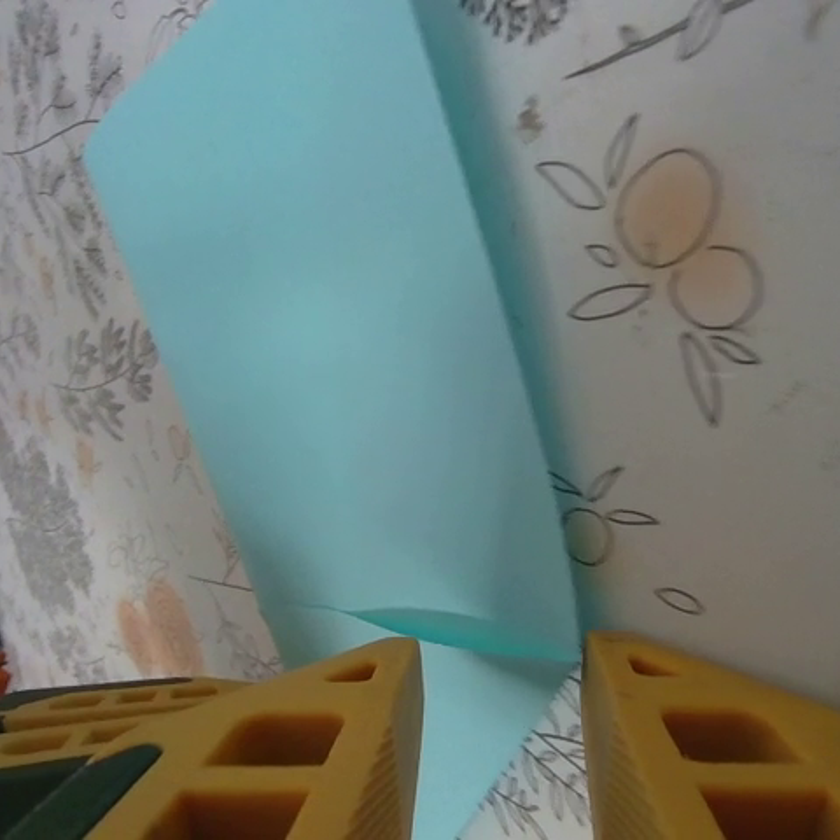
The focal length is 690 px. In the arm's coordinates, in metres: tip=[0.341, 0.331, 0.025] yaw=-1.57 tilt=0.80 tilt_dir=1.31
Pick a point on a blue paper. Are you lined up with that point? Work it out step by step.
Blue paper: at (277, 175)
Spot straight below the gripper: (548, 641)
Offset right in the picture ≈ -0.059 m
Offset up in the picture ≈ 0.067 m
Picture right, in the arm's axes = (cos(yaw), sin(yaw)) = (cos(-1.57), sin(-1.57)) = (0.001, -1.000)
Picture up, in the arm's axes = (-sin(yaw), cos(yaw)) = (1.000, 0.001)
Move = offset right · picture right + offset up · picture up = -0.059 · (0.001, -1.000) + 0.067 · (1.000, 0.001) = (0.067, 0.059) m
Target = tip + move = (0.341, 0.331) + (0.067, 0.059) = (0.408, 0.390) m
Length of the move = √(0.067² + 0.059²) = 0.089 m
Lined up (within 0.02 m)? 0.089 ≥ 0.02, so no
